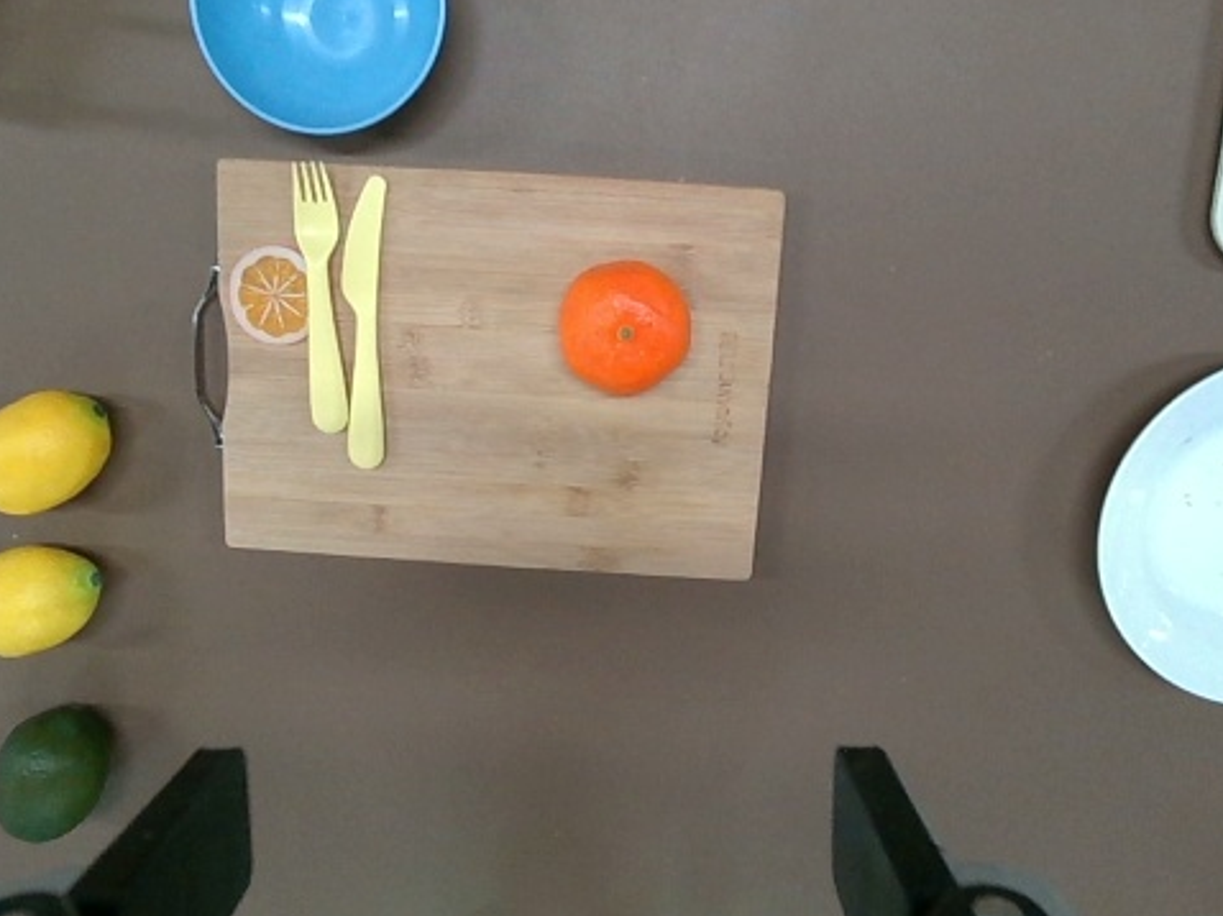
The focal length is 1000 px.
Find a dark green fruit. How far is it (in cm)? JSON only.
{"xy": [55, 771], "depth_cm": 60.8}
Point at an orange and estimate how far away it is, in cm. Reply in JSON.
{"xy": [625, 328], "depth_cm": 53.0}
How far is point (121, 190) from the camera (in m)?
0.589
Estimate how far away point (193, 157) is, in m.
0.585
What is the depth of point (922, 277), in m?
0.593
